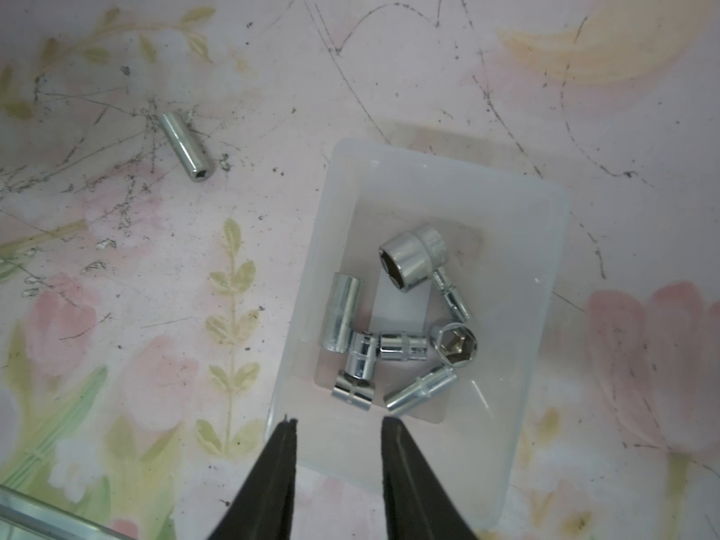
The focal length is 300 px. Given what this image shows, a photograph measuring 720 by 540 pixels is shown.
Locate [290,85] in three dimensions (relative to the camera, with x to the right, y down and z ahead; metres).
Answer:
(-0.052, -0.128, 0.220)

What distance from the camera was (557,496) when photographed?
209 mm

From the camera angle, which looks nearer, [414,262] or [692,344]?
[414,262]

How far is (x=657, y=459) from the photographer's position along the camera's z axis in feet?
0.683

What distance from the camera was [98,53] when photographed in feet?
0.733

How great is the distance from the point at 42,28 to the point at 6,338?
23.8cm

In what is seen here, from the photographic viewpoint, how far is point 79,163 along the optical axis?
8.71 inches

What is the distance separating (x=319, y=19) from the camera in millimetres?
220

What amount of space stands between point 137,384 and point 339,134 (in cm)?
23.0

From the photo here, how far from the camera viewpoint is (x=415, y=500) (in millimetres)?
66

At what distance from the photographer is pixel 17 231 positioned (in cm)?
22.1

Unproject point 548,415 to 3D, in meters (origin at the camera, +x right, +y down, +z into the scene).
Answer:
(0.122, 0.088, 0.210)

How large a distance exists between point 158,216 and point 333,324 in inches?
6.14

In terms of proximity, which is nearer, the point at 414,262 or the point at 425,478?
the point at 425,478

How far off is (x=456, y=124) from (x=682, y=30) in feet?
0.507

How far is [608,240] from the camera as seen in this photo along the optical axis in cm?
21.3

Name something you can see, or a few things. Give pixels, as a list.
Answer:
- storage box (558, 196)
